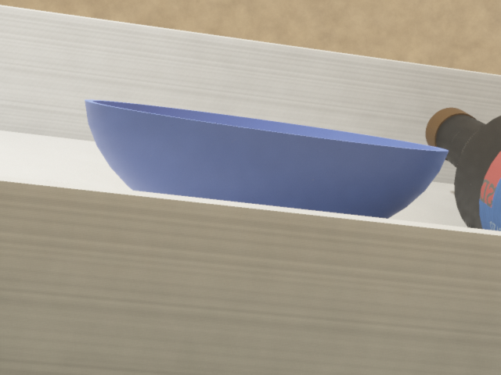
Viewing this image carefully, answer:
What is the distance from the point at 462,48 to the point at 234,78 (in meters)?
3.04

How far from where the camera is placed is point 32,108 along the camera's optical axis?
0.76 meters

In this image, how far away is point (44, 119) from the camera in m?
0.76

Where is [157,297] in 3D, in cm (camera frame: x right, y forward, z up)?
(-2.7, 38.2, -3.2)

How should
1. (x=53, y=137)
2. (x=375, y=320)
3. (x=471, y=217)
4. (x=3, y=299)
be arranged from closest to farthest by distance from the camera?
(x=3, y=299)
(x=375, y=320)
(x=471, y=217)
(x=53, y=137)

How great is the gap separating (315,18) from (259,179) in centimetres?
337.2

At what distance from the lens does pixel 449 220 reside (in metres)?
0.72

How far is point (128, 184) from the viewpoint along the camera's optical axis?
46.8 centimetres

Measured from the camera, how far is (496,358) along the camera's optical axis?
1.343 ft

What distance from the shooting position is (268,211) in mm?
382

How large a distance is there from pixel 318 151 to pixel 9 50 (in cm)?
36.8

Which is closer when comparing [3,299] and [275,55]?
[3,299]

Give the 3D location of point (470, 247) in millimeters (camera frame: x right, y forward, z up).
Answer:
(67, 398, -18)

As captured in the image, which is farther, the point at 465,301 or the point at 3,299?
the point at 465,301

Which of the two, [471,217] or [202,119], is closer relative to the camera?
[202,119]

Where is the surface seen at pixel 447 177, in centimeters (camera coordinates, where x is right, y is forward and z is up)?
(12.4, 81.9, 0.6)

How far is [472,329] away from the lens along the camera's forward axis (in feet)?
1.33

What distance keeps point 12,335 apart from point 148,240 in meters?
0.05

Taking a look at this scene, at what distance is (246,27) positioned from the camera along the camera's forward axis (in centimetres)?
378.5

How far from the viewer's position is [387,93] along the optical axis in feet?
2.62

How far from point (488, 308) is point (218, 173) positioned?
3.84 inches

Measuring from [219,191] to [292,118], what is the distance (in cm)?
36.0

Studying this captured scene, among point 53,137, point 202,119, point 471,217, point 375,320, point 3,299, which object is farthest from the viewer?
point 53,137
